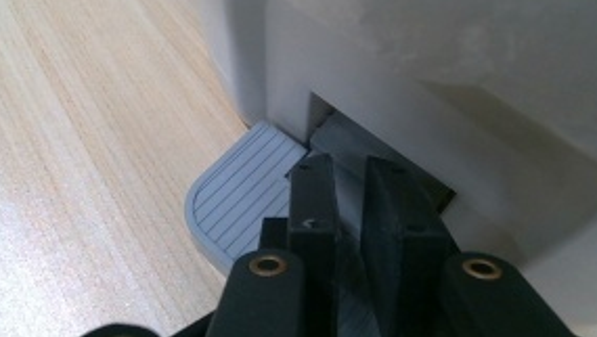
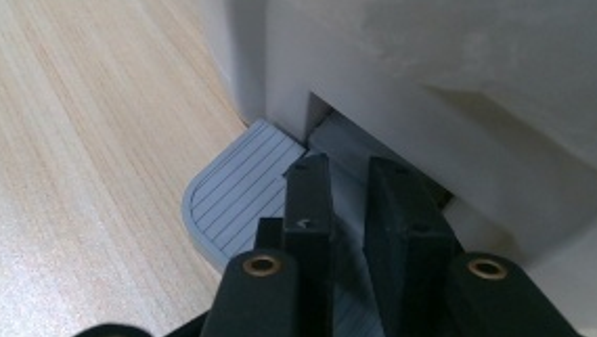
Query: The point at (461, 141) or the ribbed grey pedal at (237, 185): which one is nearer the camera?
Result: the point at (461, 141)
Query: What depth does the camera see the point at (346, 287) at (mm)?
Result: 94 mm
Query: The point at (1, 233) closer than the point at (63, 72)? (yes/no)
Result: yes
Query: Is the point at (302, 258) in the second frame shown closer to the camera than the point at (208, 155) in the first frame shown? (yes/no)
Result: yes
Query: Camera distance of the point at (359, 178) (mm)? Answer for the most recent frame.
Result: 109 mm
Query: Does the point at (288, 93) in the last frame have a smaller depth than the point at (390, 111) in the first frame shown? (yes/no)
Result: no
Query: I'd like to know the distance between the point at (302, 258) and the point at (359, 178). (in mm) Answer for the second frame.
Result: 43 mm
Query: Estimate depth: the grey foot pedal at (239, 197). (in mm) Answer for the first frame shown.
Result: 115 mm
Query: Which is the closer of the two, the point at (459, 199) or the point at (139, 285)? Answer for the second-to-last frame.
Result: the point at (459, 199)
